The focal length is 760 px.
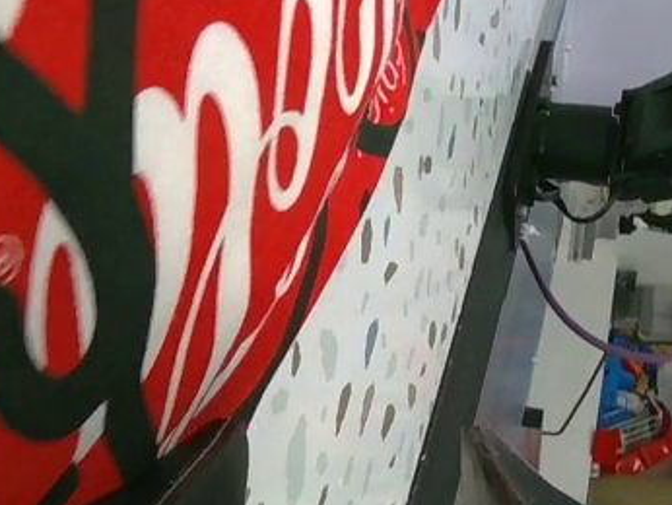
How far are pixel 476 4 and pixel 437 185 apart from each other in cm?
9.8

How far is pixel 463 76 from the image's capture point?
0.37m

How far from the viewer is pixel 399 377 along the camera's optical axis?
0.32 metres

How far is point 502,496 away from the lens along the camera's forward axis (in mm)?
99

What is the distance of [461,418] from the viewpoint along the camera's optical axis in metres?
0.48

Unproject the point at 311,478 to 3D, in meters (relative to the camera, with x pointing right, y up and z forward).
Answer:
(-0.007, -0.070, 0.231)

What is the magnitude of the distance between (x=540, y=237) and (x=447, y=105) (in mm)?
440

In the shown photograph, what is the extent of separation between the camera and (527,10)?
0.54 metres

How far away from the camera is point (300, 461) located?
0.22 meters

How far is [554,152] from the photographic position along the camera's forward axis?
59.6 centimetres

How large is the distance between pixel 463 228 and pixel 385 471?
0.499 ft

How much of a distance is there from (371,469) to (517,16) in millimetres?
332

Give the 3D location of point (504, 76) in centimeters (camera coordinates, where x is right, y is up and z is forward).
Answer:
(10.7, 11.1, 48.1)

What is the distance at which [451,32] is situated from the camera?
1.091 ft

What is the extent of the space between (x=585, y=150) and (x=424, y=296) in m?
0.30

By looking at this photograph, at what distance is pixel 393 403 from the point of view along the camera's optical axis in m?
0.31

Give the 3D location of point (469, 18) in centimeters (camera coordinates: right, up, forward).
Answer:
(6.3, 11.0, 36.4)
